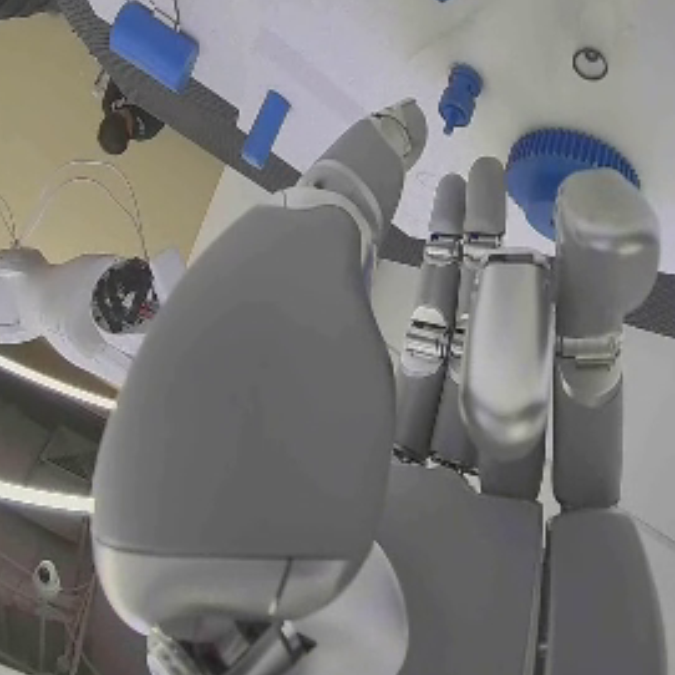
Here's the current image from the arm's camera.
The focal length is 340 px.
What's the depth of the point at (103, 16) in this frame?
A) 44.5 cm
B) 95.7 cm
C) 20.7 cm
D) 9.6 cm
C
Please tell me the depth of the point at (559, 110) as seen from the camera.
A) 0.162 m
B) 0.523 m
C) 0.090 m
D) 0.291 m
C
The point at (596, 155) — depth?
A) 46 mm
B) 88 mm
B
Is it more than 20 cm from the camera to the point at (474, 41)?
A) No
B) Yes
A
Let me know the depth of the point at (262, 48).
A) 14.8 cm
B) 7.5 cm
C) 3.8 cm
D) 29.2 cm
A
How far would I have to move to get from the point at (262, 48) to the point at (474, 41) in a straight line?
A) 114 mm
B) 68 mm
A
